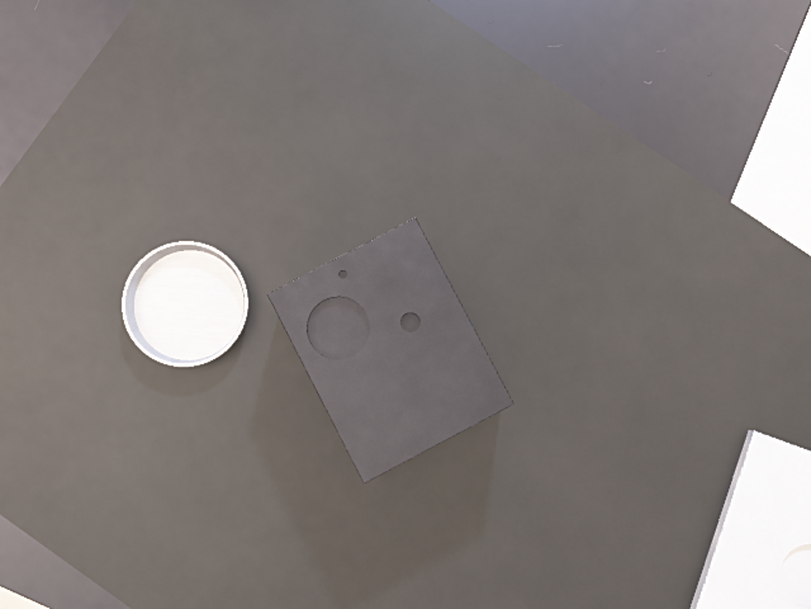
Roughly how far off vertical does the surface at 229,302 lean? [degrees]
90
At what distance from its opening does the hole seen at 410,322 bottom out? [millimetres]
7
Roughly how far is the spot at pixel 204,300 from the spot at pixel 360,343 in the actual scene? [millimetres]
113
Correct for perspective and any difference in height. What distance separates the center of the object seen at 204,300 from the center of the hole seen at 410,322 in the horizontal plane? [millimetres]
135
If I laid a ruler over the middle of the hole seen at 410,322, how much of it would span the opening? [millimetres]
11
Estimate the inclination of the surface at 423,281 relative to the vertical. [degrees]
90
